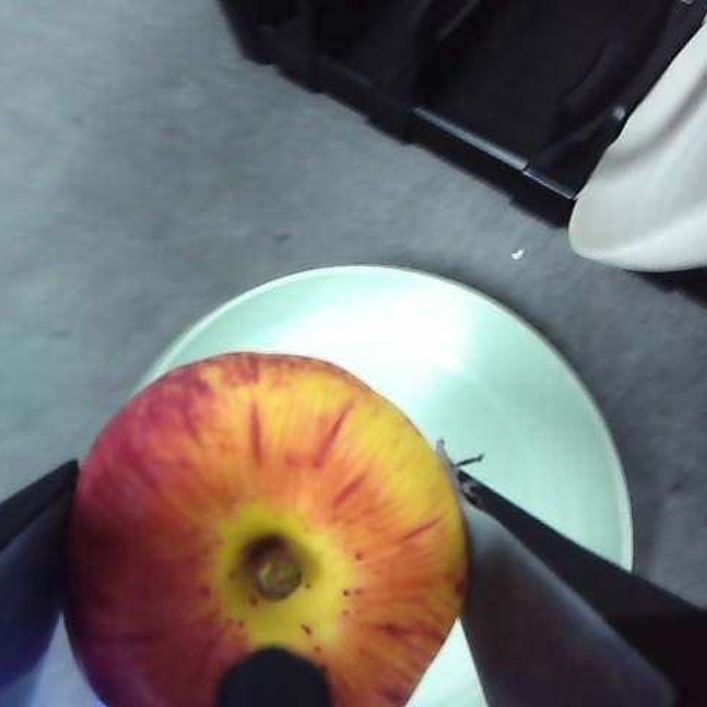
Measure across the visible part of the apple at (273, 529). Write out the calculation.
Physical size ~ 6.5 cm
Edges: (71, 529), (463, 529)
Size in pixels = 463 - 71 = 392 px
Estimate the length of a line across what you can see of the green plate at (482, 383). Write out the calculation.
Physical size ~ 16.2 cm
Edges: (223, 305), (614, 452)
Size in pixels = sqrt((614 - 223)**2 + (452 - 305)**2) = 418 px
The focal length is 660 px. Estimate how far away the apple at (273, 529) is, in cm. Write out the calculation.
Distance = focal length * physical size / size in pixels = 660 * 6.5 / 392 = 10.9 cm
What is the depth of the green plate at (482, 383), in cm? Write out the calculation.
Distance = focal length * physical size / size in pixels = 660 * 16.2 / 418 = 25.6 cm
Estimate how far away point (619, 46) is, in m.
0.293
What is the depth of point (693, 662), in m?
0.066
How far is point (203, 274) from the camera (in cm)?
32.1
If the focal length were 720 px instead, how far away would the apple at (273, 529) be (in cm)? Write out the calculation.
Distance = focal length * physical size / size in pixels = 720 * 6.5 / 392 = 11.9 cm
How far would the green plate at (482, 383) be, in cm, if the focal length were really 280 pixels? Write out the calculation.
Distance = focal length * physical size / size in pixels = 280 * 16.2 / 418 = 10.9 cm
